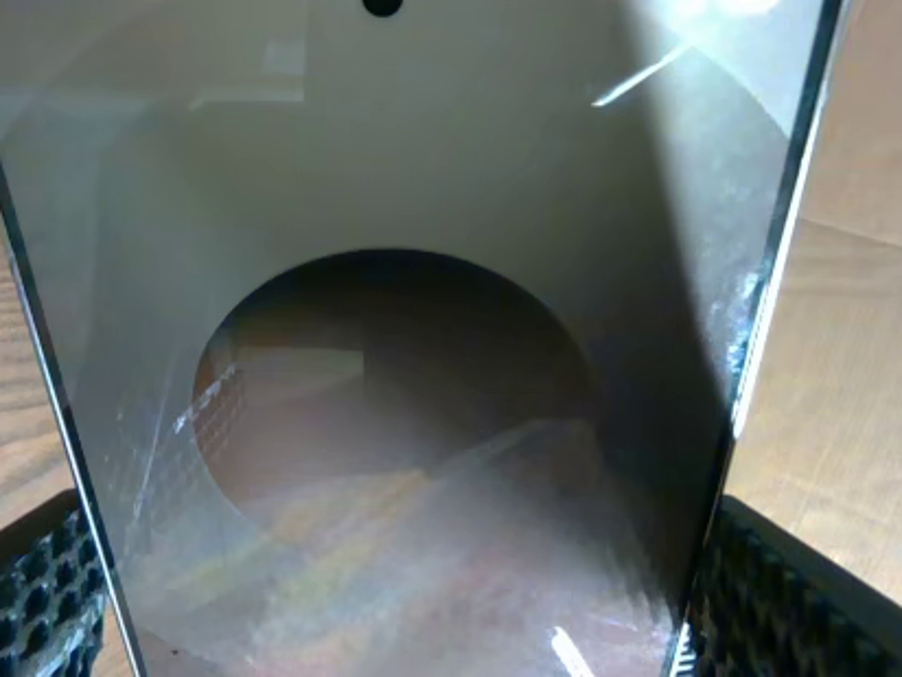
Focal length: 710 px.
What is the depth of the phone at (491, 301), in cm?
7.5
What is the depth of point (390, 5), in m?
0.064
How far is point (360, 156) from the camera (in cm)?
7.0
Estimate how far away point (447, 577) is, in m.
0.093
